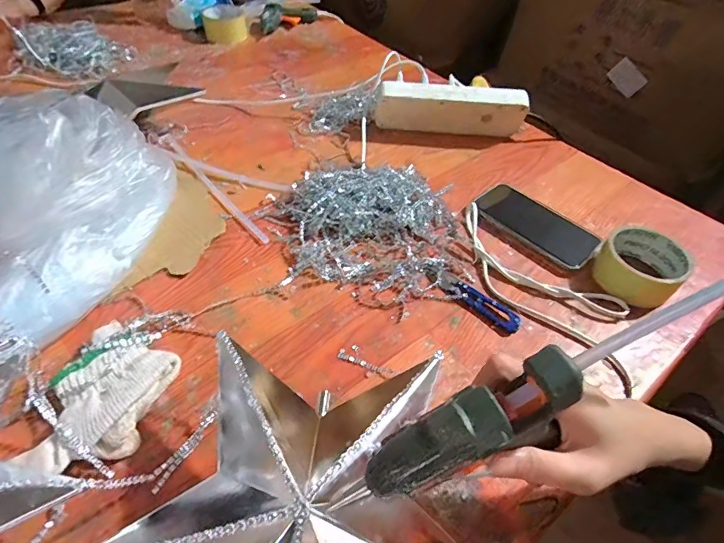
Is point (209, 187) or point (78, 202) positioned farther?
point (209, 187)

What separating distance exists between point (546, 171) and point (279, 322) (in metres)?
0.482

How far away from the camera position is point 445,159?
65.5cm

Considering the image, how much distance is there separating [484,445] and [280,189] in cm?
43.7

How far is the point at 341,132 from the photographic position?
2.214 feet

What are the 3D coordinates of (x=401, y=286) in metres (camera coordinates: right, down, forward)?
(0.042, 0.016, 0.461)

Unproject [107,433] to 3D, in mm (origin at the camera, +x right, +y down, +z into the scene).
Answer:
(-192, 122, 320)

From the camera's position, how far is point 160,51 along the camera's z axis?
2.654 feet

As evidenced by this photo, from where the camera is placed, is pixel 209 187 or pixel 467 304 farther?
pixel 209 187

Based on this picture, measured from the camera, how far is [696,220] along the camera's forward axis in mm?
587

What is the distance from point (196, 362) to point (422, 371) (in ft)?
0.702

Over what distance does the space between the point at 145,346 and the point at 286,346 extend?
124 millimetres

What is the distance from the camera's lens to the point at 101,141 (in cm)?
42.2

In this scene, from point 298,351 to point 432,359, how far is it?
0.145 m

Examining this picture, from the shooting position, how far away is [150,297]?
432mm

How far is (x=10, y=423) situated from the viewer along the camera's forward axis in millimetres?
345

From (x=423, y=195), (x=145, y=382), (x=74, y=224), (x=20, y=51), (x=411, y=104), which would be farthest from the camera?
(x=20, y=51)

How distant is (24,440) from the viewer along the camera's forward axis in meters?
0.336

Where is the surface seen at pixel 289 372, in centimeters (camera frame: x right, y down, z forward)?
(-6.5, 9.1, 38.1)

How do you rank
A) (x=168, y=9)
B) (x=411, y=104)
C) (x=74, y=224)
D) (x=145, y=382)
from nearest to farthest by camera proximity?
(x=145, y=382) → (x=74, y=224) → (x=411, y=104) → (x=168, y=9)

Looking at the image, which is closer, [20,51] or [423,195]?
[423,195]

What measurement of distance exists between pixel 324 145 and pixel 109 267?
13.88 inches

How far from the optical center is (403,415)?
0.899 ft
